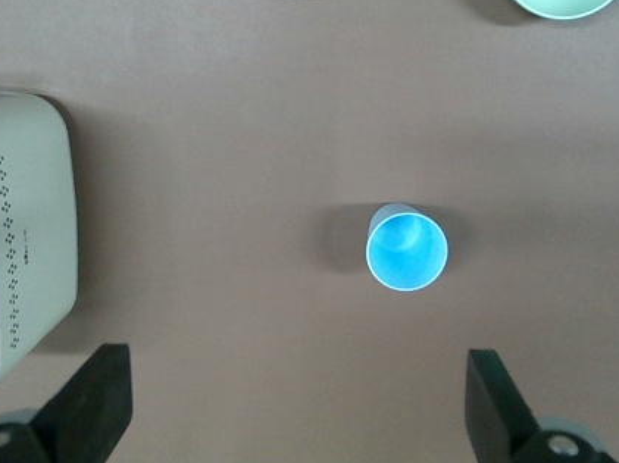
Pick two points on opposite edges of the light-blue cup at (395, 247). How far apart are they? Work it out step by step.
Physical size ≈ 8.4 cm
Endpoints: (366, 247), (447, 247)
Size in the image = 447 - 366 = 81 px
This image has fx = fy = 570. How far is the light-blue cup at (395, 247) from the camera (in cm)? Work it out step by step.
Distance from the camera = focal length * physical size / size in the image = 570 * 8.4 / 81 = 59.1 cm
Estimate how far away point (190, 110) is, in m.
0.597
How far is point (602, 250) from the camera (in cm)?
62.9
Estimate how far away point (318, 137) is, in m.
0.603
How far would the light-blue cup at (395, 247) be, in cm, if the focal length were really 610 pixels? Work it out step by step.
Distance from the camera = focal length * physical size / size in the image = 610 * 8.4 / 81 = 63.3 cm
